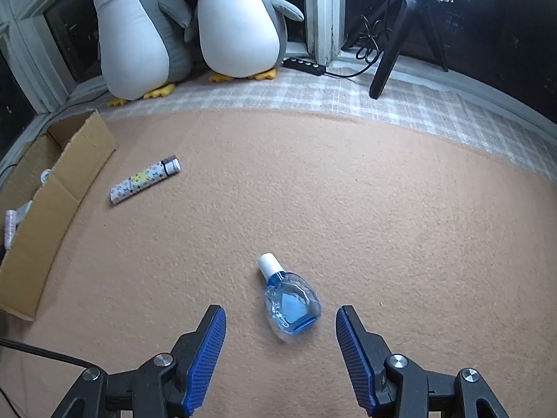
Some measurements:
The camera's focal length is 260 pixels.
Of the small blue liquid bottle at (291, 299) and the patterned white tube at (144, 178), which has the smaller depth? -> the small blue liquid bottle
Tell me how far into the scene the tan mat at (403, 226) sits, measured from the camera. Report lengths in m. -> roughly 0.19 metres
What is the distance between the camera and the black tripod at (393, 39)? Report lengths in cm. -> roughly 22 centimetres
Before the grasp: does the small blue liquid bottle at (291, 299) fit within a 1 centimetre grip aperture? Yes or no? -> no
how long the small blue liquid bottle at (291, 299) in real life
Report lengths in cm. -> roughly 6 centimetres
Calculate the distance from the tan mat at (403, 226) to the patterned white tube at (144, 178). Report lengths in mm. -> roughly 244 millimetres
